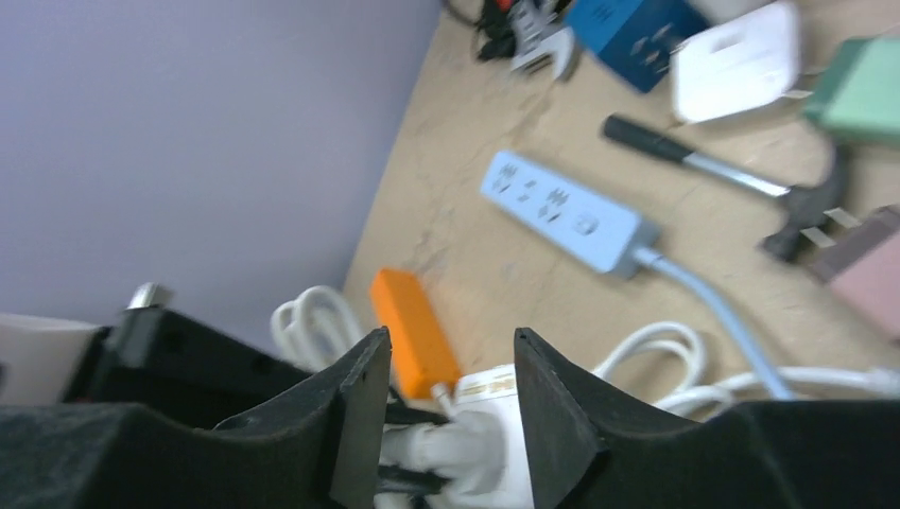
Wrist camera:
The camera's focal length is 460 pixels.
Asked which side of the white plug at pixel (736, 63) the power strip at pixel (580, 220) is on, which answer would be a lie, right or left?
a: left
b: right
b: right
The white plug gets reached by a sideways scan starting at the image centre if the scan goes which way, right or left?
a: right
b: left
a: right
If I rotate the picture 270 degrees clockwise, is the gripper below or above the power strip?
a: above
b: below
b: below
